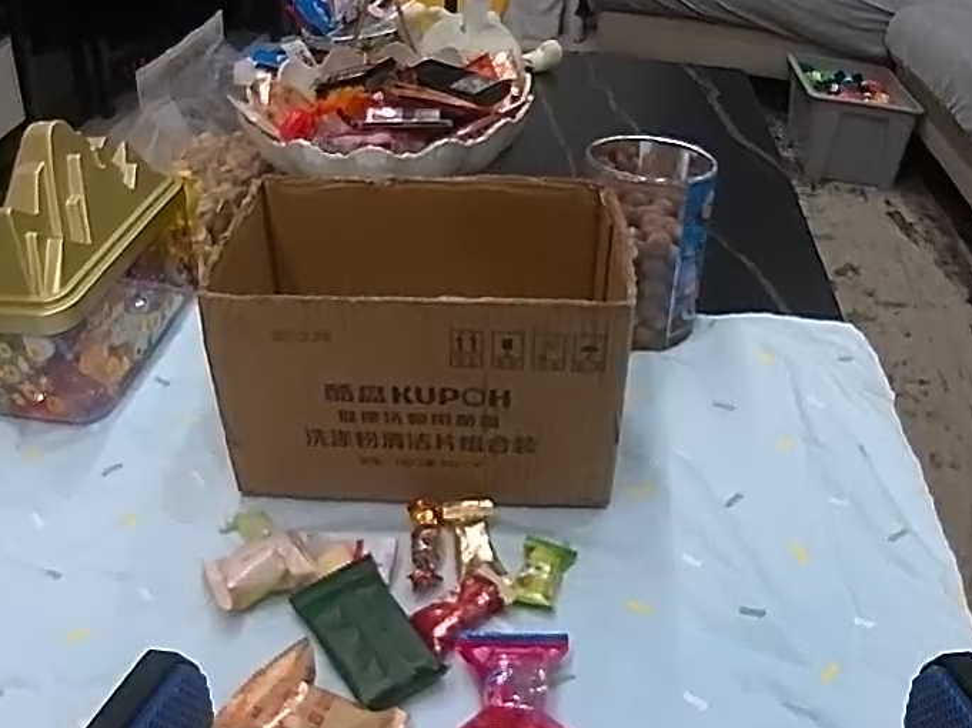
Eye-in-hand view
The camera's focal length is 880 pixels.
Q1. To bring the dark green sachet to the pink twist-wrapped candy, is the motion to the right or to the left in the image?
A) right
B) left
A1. A

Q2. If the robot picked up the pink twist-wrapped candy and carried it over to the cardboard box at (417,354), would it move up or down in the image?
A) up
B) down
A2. A

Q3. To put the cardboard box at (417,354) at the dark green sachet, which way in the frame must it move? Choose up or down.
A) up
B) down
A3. B

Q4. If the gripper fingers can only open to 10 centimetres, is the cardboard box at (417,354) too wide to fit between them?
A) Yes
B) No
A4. A

